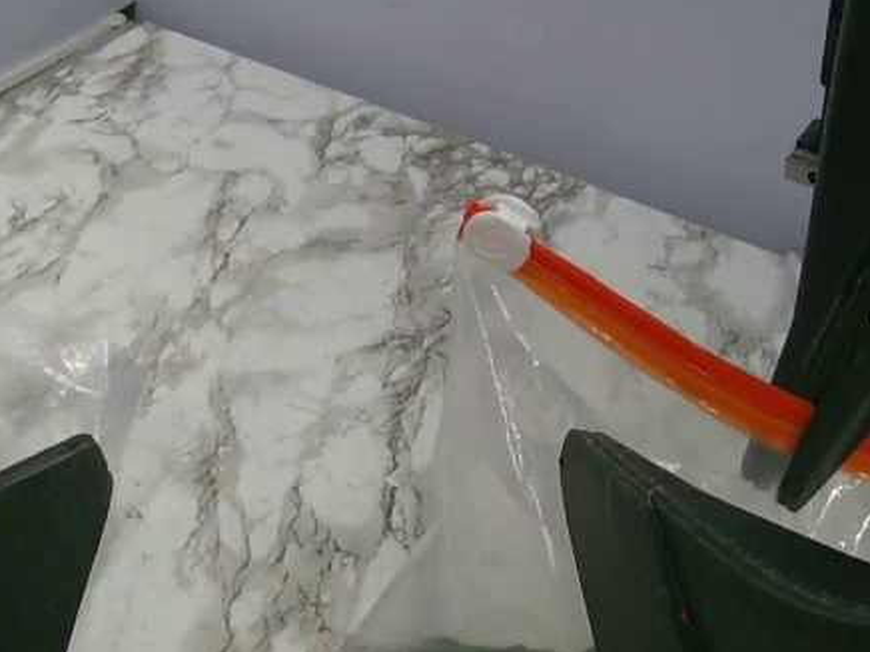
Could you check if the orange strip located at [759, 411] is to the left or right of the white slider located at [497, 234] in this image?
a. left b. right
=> b
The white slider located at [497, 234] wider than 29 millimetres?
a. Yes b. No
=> b
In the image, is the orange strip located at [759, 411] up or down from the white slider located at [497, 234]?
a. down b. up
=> a
